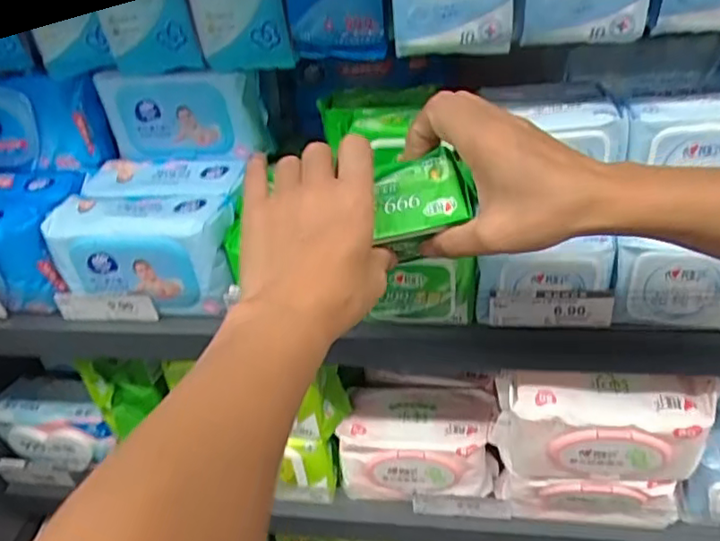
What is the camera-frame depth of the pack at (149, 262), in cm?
59.0
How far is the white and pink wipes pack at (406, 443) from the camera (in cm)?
71.5
